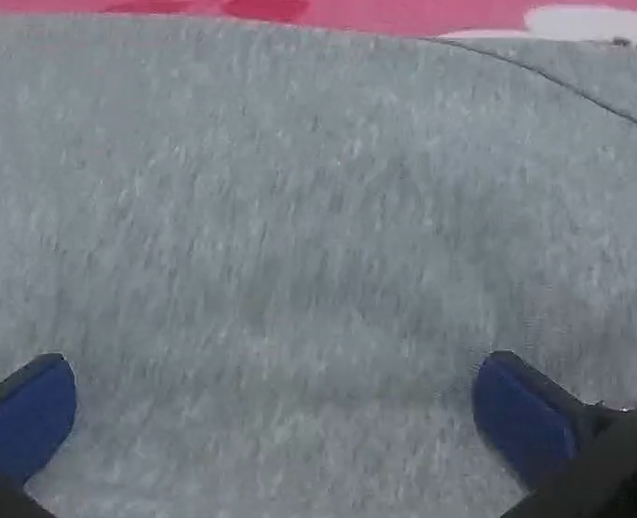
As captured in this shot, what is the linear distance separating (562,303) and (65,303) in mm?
116

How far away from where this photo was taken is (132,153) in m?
0.20

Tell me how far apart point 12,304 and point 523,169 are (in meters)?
0.14

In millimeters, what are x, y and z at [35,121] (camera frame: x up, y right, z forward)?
(45, -93, 213)

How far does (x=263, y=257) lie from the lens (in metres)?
0.17

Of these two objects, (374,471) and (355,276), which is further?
(355,276)

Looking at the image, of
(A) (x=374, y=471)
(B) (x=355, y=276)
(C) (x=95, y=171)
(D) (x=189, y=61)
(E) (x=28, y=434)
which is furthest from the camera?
(D) (x=189, y=61)

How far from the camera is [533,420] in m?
0.11

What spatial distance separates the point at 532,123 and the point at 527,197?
1.25 inches

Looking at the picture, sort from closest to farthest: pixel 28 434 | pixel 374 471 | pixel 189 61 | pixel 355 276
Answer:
pixel 28 434 < pixel 374 471 < pixel 355 276 < pixel 189 61

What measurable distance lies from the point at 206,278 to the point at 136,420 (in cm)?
4.0

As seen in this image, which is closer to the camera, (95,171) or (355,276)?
(355,276)

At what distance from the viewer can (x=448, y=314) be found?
151 millimetres

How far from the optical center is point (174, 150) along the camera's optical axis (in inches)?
7.82

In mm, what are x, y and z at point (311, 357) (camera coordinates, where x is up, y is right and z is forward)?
(-21, -1, 147)

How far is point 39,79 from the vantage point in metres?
0.23

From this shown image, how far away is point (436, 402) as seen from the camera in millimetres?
140

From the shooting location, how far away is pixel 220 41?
23.4 cm

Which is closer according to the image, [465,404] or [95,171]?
[465,404]

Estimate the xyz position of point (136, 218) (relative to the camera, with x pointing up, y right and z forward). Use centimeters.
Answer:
(1.0, -4.8, 17.9)

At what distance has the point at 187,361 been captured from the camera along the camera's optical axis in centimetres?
14.7

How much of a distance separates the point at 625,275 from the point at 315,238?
76 mm

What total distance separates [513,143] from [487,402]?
84 mm
